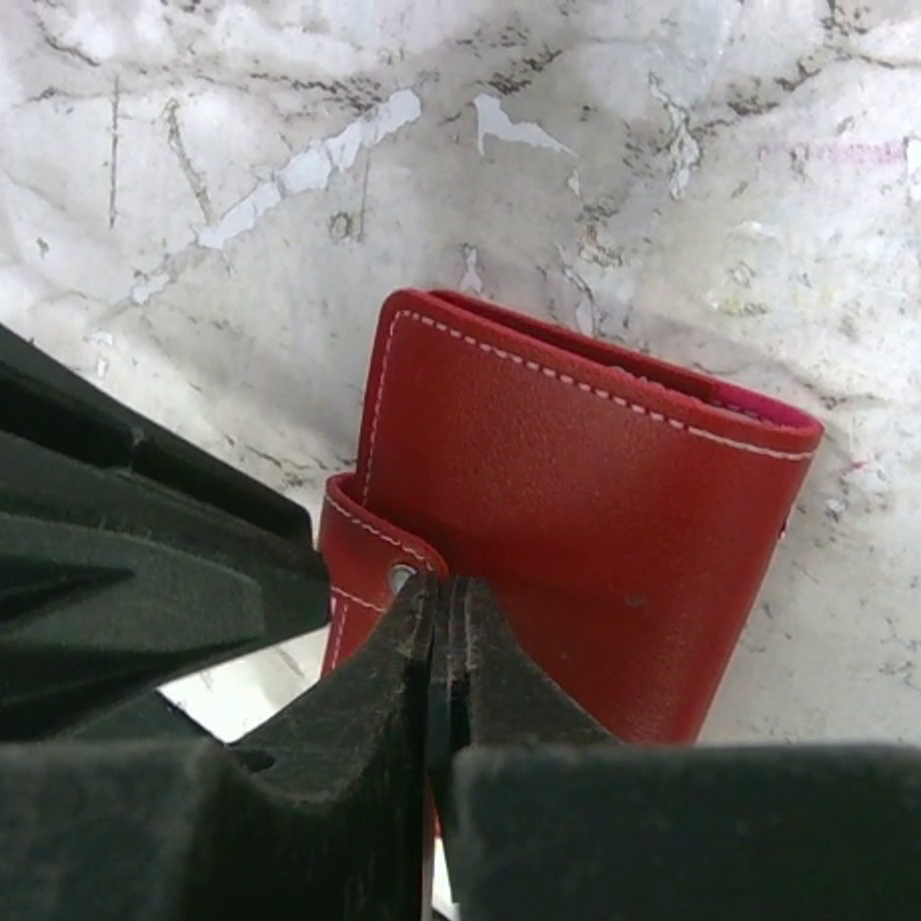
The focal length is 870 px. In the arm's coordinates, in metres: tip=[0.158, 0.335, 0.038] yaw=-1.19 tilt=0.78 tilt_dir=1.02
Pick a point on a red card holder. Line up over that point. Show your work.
Red card holder: pixel (583, 475)
Where the gripper would land: (518, 547)
Error right in the picture ~ 0.022 m
Error up in the picture ~ 0.022 m
Picture right, in the arm's axes = (cos(yaw), sin(yaw)) = (cos(-1.19), sin(-1.19)) = (0.372, -0.928)
Picture up, in the arm's axes = (-sin(yaw), cos(yaw)) = (0.928, 0.372)
Move = error right * picture right + error up * picture up = 0.022 * (0.372, -0.928) + 0.022 * (0.928, 0.372) = (0.029, -0.012) m
Goal = tip + move = (0.158, 0.335) + (0.029, -0.012) = (0.187, 0.323) m
Distance to move = sqrt(0.029**2 + (-0.012)**2) = 0.031 m
Lined up already (within 0.02 m)? 0.031 >= 0.02, so no
